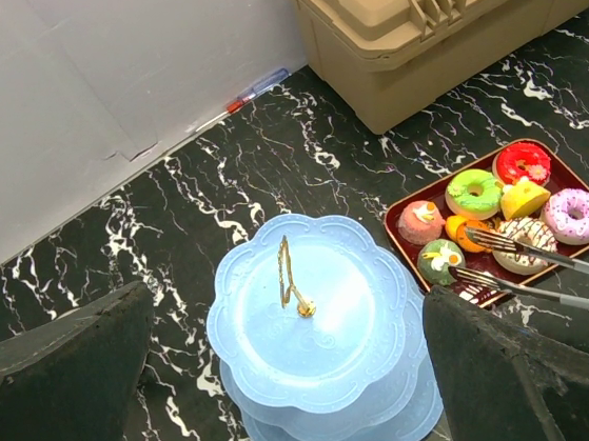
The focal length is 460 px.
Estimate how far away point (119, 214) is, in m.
0.694
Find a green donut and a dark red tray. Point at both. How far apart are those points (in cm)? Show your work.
Green donut: pixel (473, 194), depth ≈ 58.6 cm
Dark red tray: pixel (563, 178), depth ≈ 57.9 cm
Difference across the image ≈ 11.5 cm
Depth difference = 58.6 − 57.9 = 0.7 cm
Distance = √(difference across the image² + depth difference²) = √(11.5² + 0.7²) = 11.5 cm
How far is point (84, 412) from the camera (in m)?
0.101
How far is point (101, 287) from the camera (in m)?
0.640
